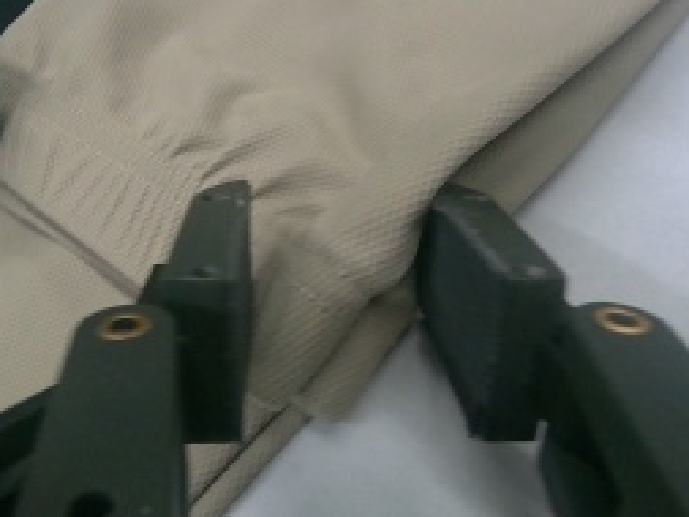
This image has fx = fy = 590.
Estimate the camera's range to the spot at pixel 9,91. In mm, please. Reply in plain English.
140 mm or so.

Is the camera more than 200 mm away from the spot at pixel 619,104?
No

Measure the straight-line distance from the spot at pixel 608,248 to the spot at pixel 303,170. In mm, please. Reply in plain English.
About 57 mm, straight-line.

